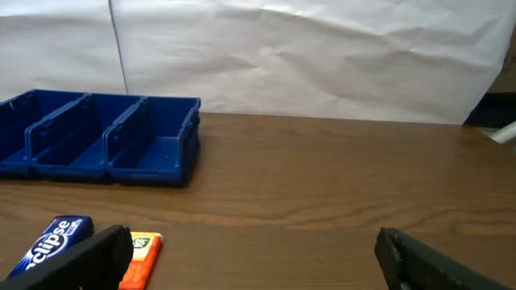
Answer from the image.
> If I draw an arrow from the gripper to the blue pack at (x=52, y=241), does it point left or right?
left
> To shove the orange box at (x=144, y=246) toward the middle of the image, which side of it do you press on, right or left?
left
